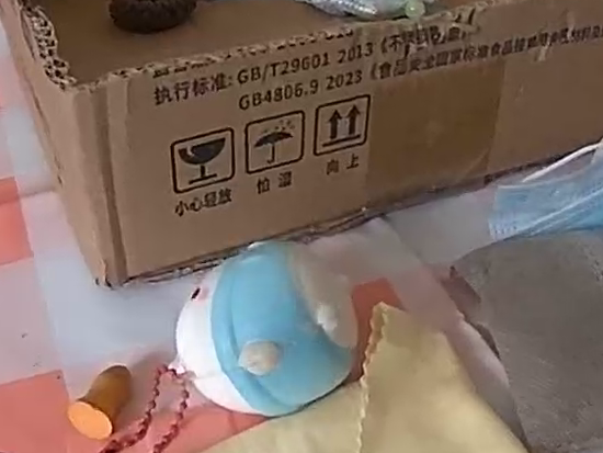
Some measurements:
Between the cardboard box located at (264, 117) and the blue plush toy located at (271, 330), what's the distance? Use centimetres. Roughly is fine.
It's about 8 cm.
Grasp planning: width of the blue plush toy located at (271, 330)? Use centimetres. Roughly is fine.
My estimate is 4 cm.
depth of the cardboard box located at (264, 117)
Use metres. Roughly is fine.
Maybe 0.25 m.
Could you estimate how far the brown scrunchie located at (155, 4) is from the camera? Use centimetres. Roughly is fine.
Roughly 38 cm.
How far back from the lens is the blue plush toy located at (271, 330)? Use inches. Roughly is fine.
I'd say 8 in.
